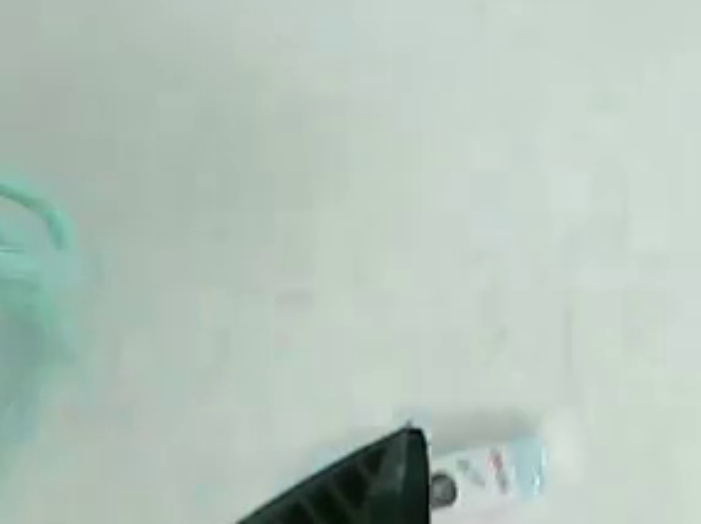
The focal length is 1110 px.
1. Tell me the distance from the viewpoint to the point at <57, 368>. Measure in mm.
315 millimeters
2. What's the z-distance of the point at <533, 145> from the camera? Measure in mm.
300 millimeters
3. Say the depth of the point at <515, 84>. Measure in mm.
303 millimeters
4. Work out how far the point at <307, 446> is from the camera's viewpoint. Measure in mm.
299 millimeters
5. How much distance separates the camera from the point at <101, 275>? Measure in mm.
315 millimeters
